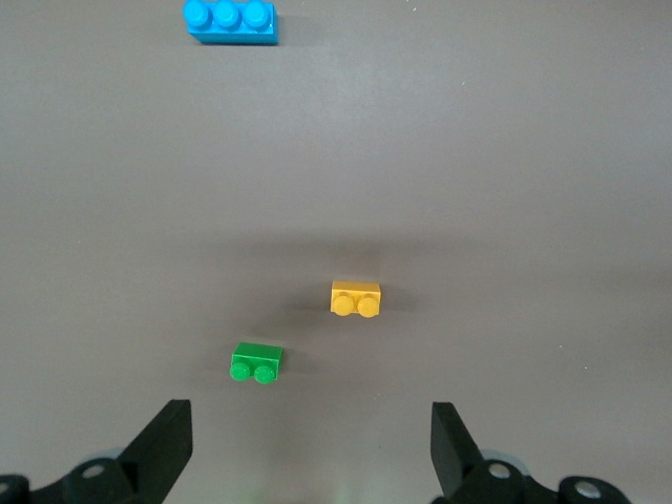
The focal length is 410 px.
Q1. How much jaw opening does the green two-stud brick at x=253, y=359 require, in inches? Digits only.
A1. 2.5

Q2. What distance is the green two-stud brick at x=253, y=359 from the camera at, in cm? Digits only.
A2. 53.8

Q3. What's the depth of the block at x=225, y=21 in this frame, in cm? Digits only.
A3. 43.1

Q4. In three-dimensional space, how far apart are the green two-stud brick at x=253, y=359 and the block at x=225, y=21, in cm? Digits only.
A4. 40.2

